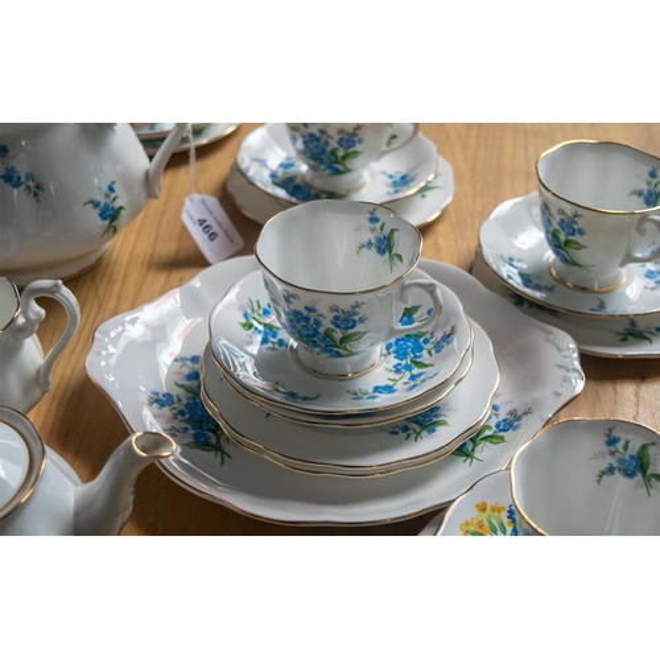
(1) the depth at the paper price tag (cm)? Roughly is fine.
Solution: about 83 cm
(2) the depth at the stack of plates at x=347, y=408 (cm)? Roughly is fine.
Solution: about 65 cm
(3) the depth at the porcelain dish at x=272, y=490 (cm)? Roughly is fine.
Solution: about 65 cm
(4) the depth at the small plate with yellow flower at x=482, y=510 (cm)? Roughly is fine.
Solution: about 60 cm
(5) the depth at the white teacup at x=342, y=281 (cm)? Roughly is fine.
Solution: about 74 cm
